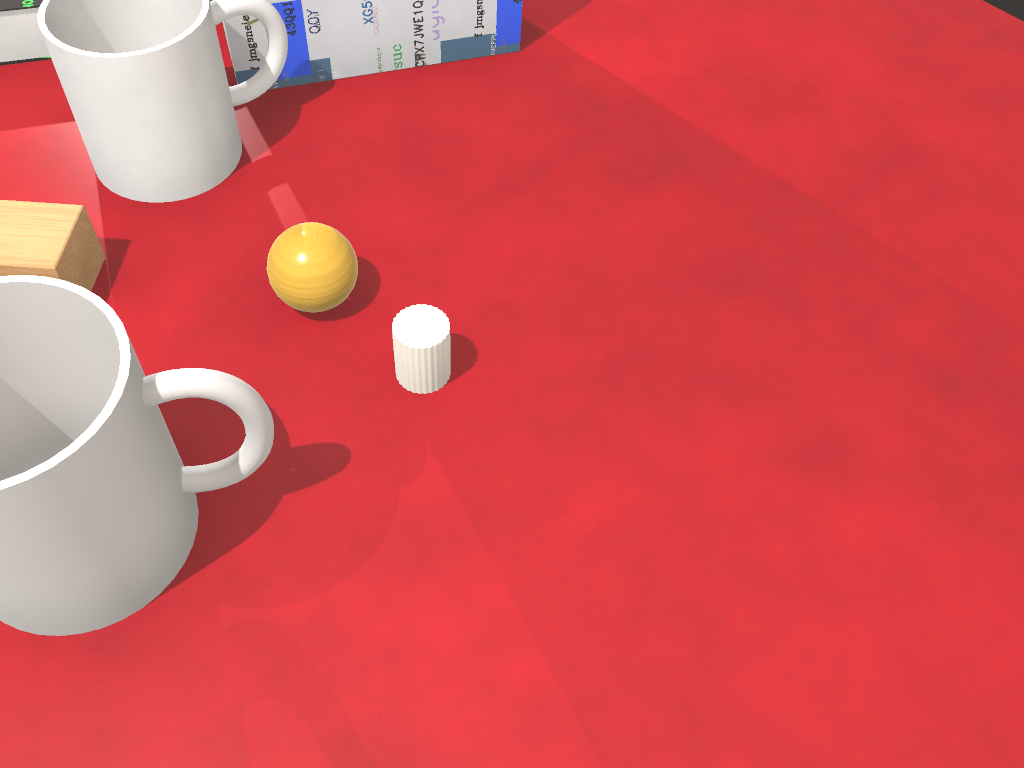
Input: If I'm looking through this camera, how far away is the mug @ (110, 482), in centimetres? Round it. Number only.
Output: 30
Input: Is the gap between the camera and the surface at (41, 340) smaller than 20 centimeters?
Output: No.
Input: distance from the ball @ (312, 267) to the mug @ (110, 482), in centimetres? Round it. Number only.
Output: 14
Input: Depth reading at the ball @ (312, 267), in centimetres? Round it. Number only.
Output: 41
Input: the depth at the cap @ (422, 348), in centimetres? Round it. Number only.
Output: 39
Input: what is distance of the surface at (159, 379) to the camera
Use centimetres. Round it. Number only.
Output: 31
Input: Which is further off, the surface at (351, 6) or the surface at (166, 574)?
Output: surface at (351, 6)
